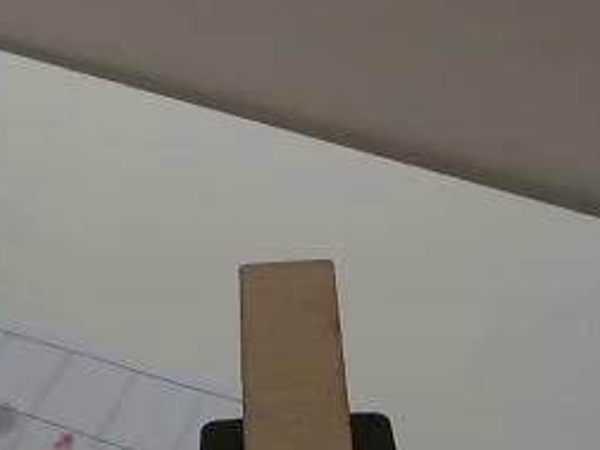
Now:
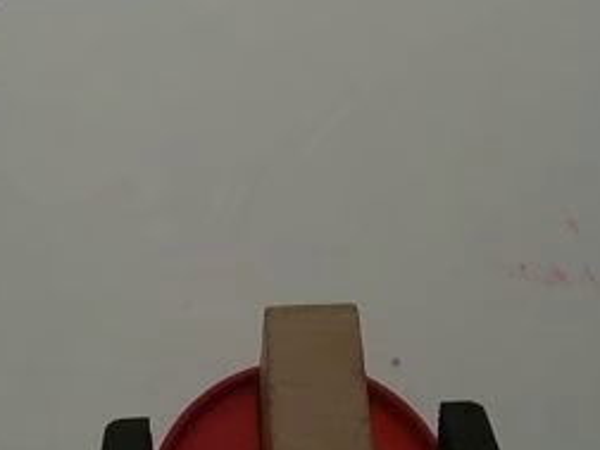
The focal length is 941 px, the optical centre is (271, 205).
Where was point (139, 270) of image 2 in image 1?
out of view
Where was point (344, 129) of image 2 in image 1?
out of view
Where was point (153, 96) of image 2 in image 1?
out of view
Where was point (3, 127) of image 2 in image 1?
out of view
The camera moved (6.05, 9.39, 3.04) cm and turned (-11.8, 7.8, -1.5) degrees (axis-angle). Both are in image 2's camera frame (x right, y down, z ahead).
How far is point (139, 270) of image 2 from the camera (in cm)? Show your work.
Match in image 1: out of view, so can't triangulate
Depth by eye: about 23.0 cm
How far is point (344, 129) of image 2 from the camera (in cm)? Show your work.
Match in image 1: out of view, so can't triangulate
Depth by eye: about 25.9 cm
